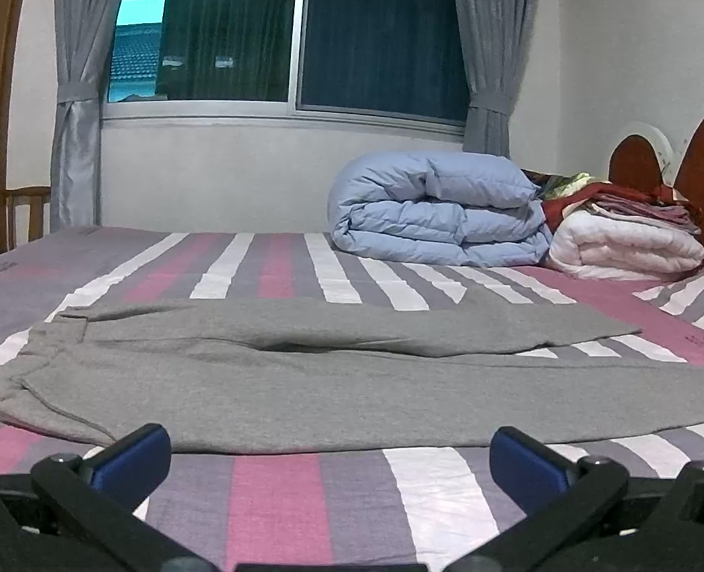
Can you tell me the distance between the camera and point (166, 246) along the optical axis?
3.764ft

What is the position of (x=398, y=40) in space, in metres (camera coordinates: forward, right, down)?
(1.942, 0.206, -1.059)

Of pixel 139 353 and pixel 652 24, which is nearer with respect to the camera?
pixel 139 353

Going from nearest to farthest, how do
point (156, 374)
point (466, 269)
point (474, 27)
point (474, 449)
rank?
point (474, 449) → point (156, 374) → point (466, 269) → point (474, 27)

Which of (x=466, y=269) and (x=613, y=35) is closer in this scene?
(x=466, y=269)

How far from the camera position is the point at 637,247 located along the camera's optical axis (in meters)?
1.14

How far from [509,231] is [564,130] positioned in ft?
4.00

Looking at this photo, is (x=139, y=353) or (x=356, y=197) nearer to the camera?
(x=139, y=353)

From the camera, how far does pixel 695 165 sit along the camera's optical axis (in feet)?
3.98

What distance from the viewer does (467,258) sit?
1.15 m

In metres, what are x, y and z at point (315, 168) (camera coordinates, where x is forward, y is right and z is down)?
(1.943, -0.143, -0.471)

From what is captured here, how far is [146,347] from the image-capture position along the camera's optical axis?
480 millimetres

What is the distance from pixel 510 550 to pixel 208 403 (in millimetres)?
357

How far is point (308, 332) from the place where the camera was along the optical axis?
20.80 inches

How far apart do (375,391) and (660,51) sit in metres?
1.69

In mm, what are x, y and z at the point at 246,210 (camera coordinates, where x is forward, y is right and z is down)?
(1901, -412, -298)

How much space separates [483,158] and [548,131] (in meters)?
1.19

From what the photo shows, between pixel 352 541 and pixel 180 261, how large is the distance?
2.707 ft

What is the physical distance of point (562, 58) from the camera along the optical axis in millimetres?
1991

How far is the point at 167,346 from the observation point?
0.48 m

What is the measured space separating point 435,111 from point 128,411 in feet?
6.46

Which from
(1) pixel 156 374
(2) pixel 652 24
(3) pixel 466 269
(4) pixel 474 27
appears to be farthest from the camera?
(4) pixel 474 27

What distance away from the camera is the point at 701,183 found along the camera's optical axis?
119.3 cm
